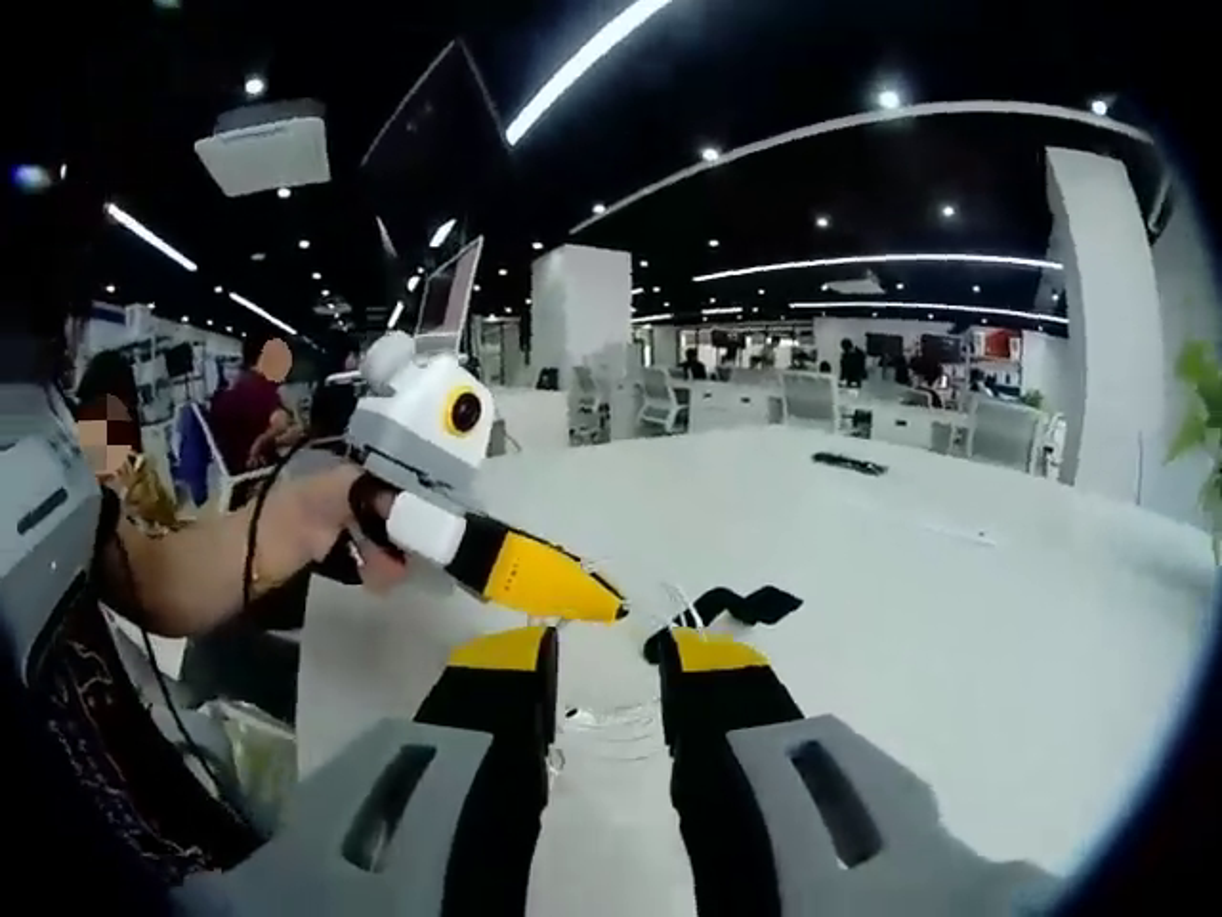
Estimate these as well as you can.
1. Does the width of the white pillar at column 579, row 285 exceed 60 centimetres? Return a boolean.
true
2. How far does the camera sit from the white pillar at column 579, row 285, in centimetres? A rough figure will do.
I'd say 444 centimetres.
